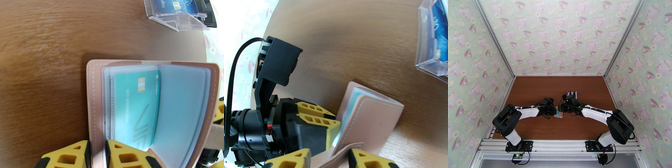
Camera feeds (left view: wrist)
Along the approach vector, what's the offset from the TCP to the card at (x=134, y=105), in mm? 16 mm
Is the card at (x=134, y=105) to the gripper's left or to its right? Right
